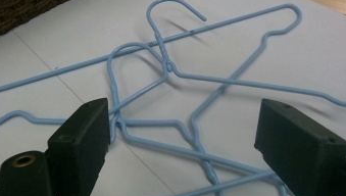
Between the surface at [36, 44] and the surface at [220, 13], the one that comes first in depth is the surface at [36, 44].
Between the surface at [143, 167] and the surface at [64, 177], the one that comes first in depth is the surface at [64, 177].
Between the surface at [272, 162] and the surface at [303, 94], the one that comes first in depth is the surface at [272, 162].
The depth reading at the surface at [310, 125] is 7.7cm.
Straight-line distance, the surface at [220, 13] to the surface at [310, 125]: 23.3cm.
